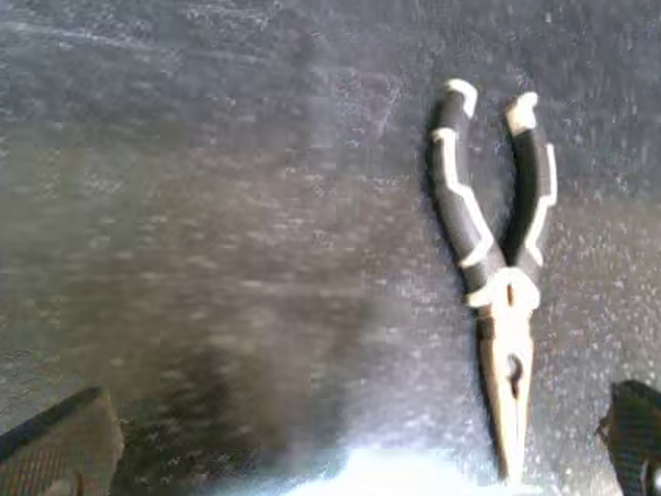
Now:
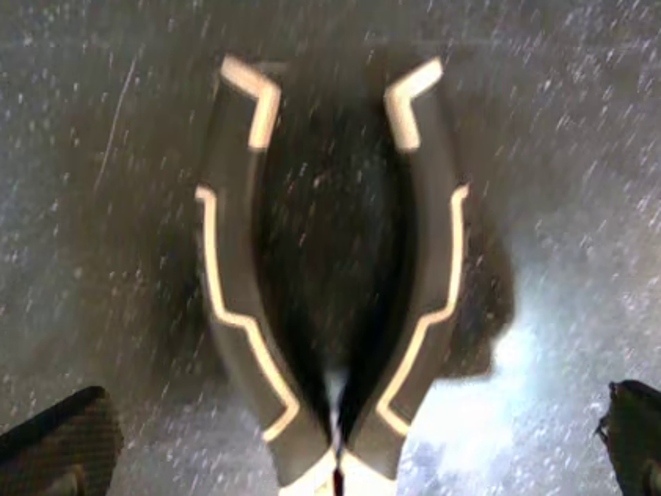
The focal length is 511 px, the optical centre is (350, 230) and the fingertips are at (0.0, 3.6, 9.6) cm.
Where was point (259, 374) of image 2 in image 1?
[470, 221]
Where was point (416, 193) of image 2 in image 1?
[534, 145]
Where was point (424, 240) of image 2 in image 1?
[539, 165]
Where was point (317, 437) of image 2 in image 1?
[499, 261]
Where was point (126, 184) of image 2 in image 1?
[390, 137]
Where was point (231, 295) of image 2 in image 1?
[459, 178]
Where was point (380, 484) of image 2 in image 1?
[534, 295]
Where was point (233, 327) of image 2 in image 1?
[460, 193]
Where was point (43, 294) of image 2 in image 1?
[344, 187]
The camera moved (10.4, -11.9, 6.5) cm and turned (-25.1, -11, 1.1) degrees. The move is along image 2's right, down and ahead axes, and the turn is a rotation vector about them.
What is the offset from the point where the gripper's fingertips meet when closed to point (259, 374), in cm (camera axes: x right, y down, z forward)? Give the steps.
Match in image 1: (470, 221)
Lens distortion: small
Corrected for the turn = (470, 221) rotated by (25.1, 11, -1.1) degrees = (601, -35)
Parallax in y = -35 - 374 = -409 px
Pixels from centre = -35 - 230 = -265 px
Depth = (focal length * move down - pixels from centre * move ahead) / parallax = (511 * (-11.9) - (-265) * 6.5) / (-409) = (-6080.9 - (-1722.5)) / (-409) = -4358.4 / (-409) = 10.7 cm
Right of the camera = (x - centre x) * depth / focal length = (259 - 350) * 10.7 / 511 = -1.9 cm
Down from the camera = (y - centre y) * depth / focal length = (374 - 230) * 10.7 / 511 = 3.0 cm
From the fingertips = (right, down, depth) - fingertips = (-1.9, 3.0, 10.7) - (0.0, 3.6, 9.6) = (-1.9, -0.6, 1.1) cm
Between the fingers? maybe
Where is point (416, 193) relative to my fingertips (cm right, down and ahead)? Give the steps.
Match in image 1: (534, 145)
Lens distortion: small
Corrected for the turn = (534, 145) rotated by (25.1, 11, -1.1) degrees = (707, -156)
Parallax in y = -156 - 193 = -349 px
Pixels from centre = -156 - 230 = -386 px
Depth = (focal length * move down - pixels from centre * move ahead) / parallax = (511 * (-11.9) - (-386) * 6.5) / (-349) = (-6080.9 - (-2509)) / (-349) = -3571.9 / (-349) = 10.2 cm
Right of the camera = (x - centre x) * depth / focal length = (416 - 350) * 10.2 / 511 = 1.3 cm
Down from the camera = (y - centre y) * depth / focal length = (193 - 230) * 10.2 / 511 = -0.7 cm
From the fingertips = (right, down, depth) - fingertips = (1.3, -0.7, 10.2) - (0.0, 3.6, 9.6) = (1.3, -4.3, 0.6) cm
Between the fingers? no
